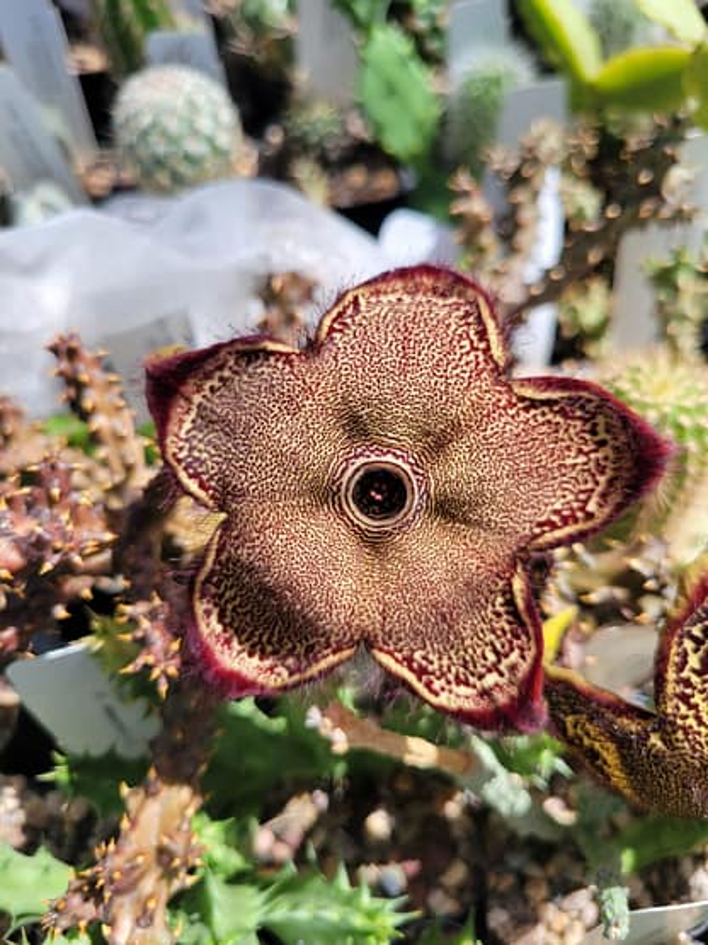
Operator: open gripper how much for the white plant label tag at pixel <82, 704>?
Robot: around 0.019 m
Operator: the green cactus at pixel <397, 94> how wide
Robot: around 0.023 m
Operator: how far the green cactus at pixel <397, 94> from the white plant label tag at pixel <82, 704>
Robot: around 0.228 m
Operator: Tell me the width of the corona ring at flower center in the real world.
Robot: around 0.014 m
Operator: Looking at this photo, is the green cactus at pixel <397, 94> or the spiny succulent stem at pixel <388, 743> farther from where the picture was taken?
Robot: the green cactus
